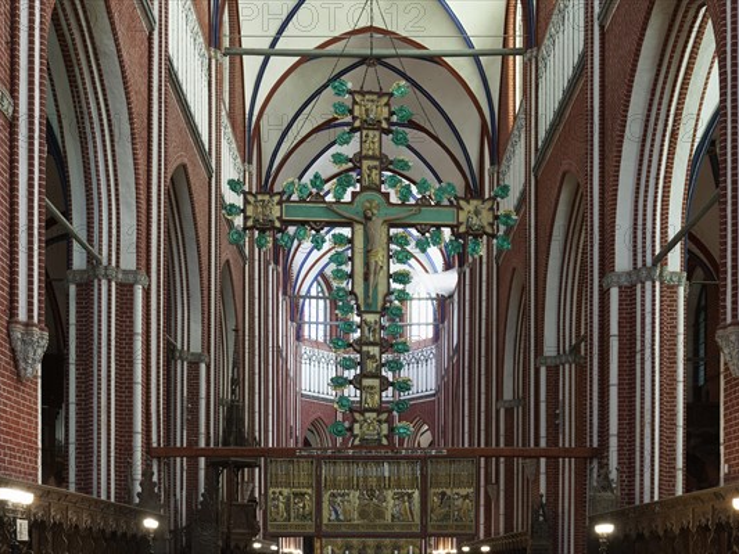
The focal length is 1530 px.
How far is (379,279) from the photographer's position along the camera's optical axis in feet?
72.2

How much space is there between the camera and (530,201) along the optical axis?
33214 millimetres

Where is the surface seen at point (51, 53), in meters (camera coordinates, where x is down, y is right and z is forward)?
(-3.16, -4.48, 21.66)

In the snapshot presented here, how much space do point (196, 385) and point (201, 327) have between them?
120cm

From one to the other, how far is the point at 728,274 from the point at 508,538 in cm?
2005

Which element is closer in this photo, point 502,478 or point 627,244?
point 627,244

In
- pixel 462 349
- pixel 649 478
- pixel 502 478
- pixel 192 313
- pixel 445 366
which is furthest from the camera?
pixel 445 366

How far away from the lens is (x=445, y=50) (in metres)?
39.4

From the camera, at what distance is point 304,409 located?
71.2m

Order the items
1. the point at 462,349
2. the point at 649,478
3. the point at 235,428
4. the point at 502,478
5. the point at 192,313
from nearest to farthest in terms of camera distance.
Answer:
the point at 649,478 → the point at 235,428 → the point at 192,313 → the point at 502,478 → the point at 462,349

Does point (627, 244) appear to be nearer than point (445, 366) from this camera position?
Yes

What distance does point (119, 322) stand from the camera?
23.1 m

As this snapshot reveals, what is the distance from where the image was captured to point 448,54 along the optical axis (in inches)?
1396

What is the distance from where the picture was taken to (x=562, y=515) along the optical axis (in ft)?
99.4

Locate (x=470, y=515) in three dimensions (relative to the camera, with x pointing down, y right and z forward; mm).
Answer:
(3657, 1547, 23451)

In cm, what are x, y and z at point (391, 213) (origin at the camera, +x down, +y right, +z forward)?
(-94, 33, 2275)

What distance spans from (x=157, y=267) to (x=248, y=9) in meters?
17.2

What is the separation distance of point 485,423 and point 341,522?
2081 centimetres

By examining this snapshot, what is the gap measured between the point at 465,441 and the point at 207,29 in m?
22.9

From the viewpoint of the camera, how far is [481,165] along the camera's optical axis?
152 ft

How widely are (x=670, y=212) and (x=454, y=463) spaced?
5.08 metres

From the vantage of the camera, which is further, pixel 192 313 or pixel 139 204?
pixel 192 313

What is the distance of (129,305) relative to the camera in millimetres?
23161
